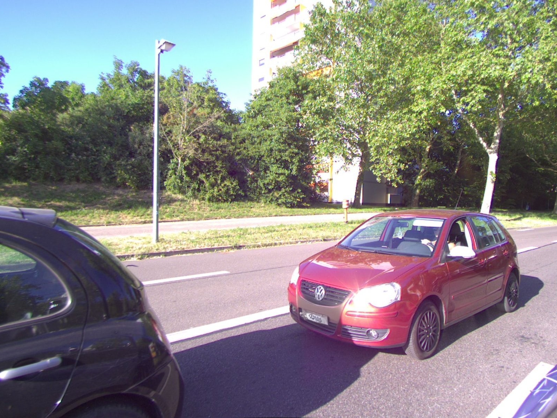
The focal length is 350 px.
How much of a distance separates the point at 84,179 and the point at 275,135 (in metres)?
12.4

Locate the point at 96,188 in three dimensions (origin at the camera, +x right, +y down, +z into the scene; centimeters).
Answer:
(-1016, -109, 1929)

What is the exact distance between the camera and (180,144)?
828 inches

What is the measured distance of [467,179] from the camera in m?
42.2

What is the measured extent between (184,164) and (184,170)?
102cm

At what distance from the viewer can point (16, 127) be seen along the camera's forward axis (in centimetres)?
1951

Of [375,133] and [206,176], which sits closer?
[206,176]

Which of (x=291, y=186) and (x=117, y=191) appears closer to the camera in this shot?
(x=117, y=191)

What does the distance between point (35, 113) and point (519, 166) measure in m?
57.7

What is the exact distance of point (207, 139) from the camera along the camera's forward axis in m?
20.7

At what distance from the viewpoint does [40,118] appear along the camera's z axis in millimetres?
18908

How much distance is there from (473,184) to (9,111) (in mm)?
46275

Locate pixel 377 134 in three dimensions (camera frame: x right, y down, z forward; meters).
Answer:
(6.98, -5.05, 24.31)

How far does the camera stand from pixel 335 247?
453 centimetres

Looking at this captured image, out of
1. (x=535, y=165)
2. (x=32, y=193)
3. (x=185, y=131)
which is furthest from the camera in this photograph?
(x=535, y=165)

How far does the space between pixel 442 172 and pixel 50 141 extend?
138 feet

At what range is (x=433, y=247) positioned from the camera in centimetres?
390

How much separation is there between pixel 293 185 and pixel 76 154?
13.9 metres

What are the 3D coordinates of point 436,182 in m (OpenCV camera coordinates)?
(18.59, -3.03, 40.54)

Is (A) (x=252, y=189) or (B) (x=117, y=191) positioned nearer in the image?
(B) (x=117, y=191)

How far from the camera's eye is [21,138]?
18763 mm

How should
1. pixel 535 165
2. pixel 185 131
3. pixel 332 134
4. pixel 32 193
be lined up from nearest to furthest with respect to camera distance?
pixel 32 193
pixel 185 131
pixel 332 134
pixel 535 165

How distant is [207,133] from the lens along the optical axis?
24.3 m
